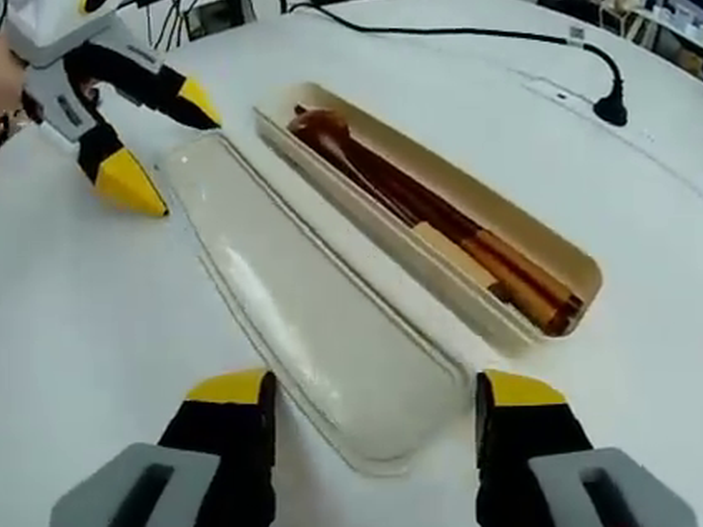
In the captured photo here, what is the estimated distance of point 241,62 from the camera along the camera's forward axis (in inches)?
13.57

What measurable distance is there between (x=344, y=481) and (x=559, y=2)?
456.1cm

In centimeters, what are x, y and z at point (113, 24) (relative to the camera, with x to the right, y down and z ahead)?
(-17.2, -16.0, 16.1)

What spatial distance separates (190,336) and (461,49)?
409 mm

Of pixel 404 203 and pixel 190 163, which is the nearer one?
pixel 404 203

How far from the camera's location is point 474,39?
37.9cm

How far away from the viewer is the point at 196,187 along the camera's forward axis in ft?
0.67

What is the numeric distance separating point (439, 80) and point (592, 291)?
0.25m

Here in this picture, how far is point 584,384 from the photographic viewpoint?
117 millimetres

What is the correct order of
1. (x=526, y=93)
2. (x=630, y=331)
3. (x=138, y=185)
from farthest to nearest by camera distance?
(x=526, y=93) > (x=138, y=185) > (x=630, y=331)

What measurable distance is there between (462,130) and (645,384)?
203 millimetres

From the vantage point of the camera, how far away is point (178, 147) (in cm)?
23.6

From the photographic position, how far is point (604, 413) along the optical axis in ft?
0.35

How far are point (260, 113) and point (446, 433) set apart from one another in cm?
22.6

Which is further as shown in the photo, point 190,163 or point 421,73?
point 421,73

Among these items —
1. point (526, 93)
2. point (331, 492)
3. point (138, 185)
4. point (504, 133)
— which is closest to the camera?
point (331, 492)

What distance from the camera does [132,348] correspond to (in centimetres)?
13.8

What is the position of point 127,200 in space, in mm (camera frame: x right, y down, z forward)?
(-130, -32, 171)

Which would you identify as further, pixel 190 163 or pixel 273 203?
pixel 190 163

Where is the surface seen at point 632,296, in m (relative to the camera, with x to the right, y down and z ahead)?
(0.144, 0.023, 0.139)

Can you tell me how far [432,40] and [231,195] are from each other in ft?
1.12

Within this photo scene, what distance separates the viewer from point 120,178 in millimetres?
163

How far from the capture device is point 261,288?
6.17 inches
